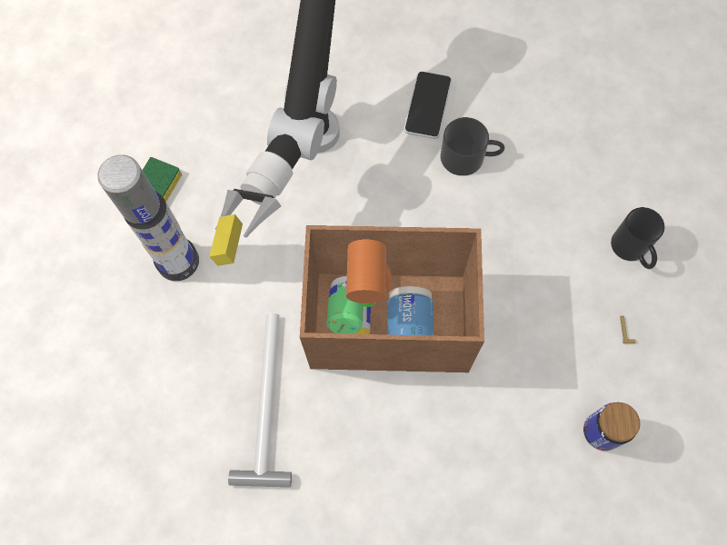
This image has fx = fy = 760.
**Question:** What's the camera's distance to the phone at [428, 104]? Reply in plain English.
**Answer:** The phone at [428, 104] sits about 1.63 m away.

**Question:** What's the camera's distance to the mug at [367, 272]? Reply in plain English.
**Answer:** The mug at [367, 272] sits about 1.25 m away.

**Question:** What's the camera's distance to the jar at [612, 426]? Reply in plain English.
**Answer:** The jar at [612, 426] sits about 1.28 m away.

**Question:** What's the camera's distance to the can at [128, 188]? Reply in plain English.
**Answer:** The can at [128, 188] sits about 1.16 m away.

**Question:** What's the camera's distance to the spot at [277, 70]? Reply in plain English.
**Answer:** The spot at [277, 70] sits about 1.68 m away.

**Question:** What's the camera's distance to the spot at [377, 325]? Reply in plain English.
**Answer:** The spot at [377, 325] sits about 1.46 m away.

